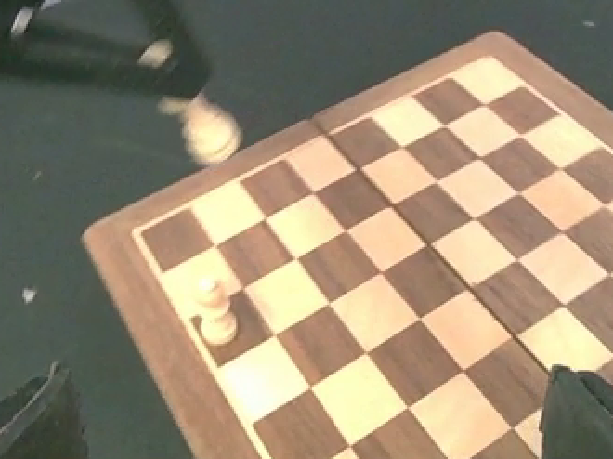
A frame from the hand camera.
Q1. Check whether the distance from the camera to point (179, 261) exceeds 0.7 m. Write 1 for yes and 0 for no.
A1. 0

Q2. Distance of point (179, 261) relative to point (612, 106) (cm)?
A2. Looks like 28.0 cm.

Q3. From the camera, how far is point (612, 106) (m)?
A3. Somewhere near 0.447 m.

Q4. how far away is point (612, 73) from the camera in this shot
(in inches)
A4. Point (612, 73) sits about 18.3 in away.

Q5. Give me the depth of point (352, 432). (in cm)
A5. It's about 31.0 cm away.

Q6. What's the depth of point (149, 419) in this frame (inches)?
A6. Point (149, 419) sits about 13.6 in away.

